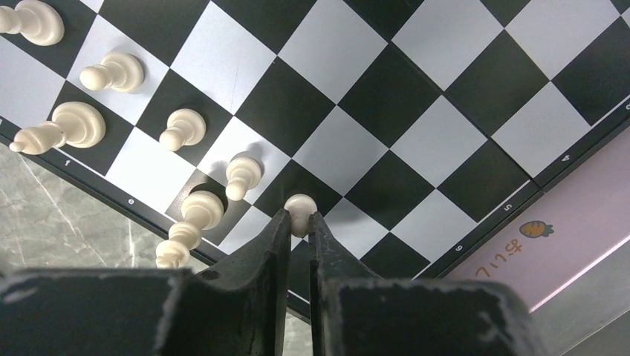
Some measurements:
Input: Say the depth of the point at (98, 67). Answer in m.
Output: Approximately 0.113m.
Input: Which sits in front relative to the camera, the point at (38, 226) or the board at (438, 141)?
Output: The board at (438, 141).
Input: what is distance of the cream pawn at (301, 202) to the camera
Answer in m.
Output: Approximately 0.149m.
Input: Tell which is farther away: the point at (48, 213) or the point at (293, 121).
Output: The point at (48, 213).
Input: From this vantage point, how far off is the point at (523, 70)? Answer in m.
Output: Approximately 0.132m.
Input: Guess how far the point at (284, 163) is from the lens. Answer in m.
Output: Approximately 0.148m.
